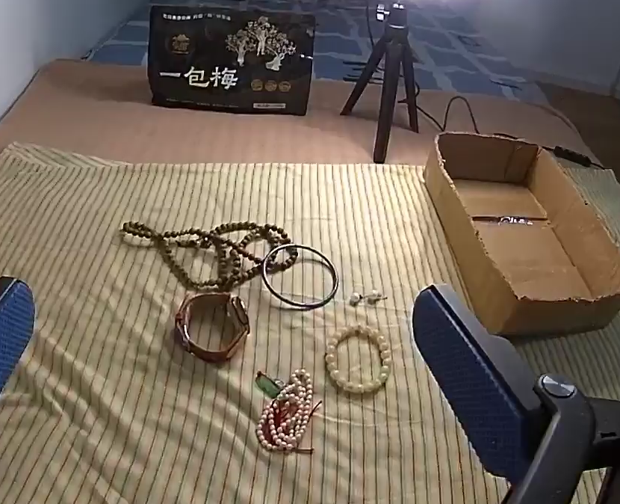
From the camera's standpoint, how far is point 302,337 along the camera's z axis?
37.5cm

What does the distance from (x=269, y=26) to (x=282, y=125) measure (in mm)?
139

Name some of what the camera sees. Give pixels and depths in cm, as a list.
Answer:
- yellow striped cloth (98, 430): 28.5 cm

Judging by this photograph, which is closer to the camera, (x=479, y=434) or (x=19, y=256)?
(x=479, y=434)

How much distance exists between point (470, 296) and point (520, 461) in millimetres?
371

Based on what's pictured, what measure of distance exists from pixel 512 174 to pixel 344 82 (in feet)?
1.138

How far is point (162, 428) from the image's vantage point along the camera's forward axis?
0.985ft

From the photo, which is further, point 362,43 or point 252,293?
point 362,43

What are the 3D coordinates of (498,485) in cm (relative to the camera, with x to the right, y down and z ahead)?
(14.8, 18.0, 29.6)

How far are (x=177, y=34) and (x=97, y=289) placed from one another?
38.3 cm

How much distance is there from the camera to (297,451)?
1.000 feet

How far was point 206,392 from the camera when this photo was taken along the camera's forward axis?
0.327 metres

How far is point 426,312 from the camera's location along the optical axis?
0.353 ft

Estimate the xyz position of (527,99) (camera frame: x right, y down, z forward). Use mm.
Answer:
(467, -287, 853)

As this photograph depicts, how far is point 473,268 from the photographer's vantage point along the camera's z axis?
40.9 centimetres

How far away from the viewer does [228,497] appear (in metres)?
0.273

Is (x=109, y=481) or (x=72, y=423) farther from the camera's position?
(x=72, y=423)

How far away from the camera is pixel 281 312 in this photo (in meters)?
0.390
